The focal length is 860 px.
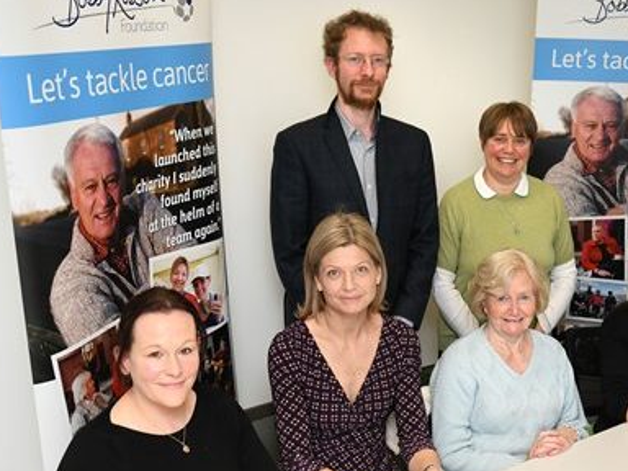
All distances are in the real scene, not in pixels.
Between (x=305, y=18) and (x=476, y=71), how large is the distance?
40.0 inches

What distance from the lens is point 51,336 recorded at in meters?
2.60

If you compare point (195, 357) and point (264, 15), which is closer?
point (195, 357)

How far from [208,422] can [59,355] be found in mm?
705

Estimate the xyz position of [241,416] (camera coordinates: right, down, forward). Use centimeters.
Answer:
(-18, 46, 221)

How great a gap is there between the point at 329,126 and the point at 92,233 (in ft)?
3.27

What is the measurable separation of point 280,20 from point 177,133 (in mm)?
949

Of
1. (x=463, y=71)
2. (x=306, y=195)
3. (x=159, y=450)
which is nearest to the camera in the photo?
(x=159, y=450)

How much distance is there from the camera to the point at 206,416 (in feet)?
6.97

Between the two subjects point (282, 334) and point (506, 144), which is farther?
point (506, 144)

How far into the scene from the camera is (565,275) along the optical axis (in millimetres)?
3421

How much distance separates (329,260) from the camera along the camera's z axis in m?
2.42

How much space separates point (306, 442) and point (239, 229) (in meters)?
1.54

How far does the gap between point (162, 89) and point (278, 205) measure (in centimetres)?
61

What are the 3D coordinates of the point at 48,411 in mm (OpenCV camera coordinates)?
(-784, 524, 2626)

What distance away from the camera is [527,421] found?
97.6 inches

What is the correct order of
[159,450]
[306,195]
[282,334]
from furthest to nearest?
1. [306,195]
2. [282,334]
3. [159,450]

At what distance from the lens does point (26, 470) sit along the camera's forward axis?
3.11m

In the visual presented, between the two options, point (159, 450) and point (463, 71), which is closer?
point (159, 450)

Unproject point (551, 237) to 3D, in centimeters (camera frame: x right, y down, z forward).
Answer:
(96, 1, 337)

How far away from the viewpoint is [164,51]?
2.87 meters

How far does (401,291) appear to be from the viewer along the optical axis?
10.9 feet

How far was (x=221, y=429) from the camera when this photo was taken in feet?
7.00
